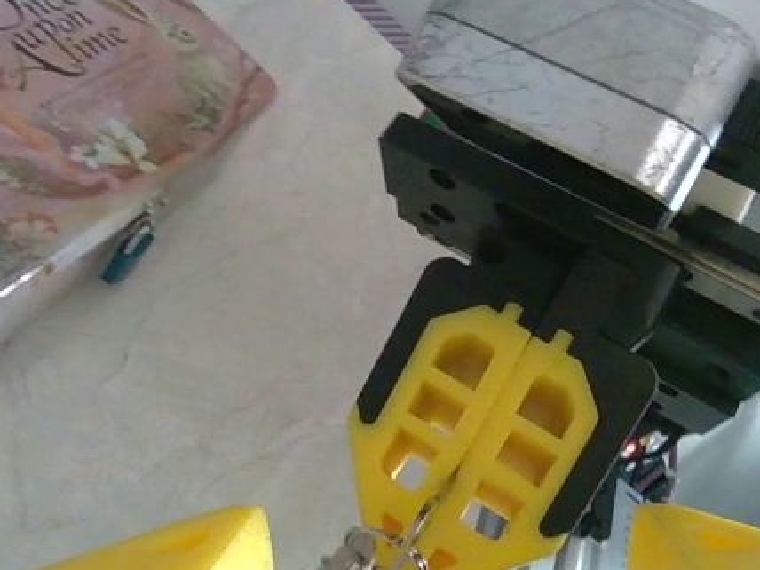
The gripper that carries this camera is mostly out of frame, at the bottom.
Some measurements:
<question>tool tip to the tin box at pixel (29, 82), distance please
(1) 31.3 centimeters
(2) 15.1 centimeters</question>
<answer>1</answer>
